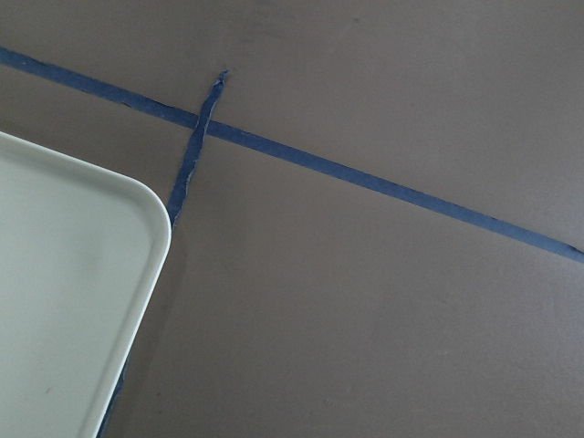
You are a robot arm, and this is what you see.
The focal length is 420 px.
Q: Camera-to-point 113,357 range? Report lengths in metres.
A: 0.242
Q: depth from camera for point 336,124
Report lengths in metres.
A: 0.294
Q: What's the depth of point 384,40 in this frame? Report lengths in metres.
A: 0.309
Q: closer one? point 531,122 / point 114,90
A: point 114,90
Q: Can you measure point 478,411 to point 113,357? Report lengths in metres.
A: 0.245
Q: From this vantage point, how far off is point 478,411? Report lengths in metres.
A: 0.296
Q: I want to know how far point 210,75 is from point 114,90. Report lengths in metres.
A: 0.060
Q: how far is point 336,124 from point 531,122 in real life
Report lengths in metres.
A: 0.161
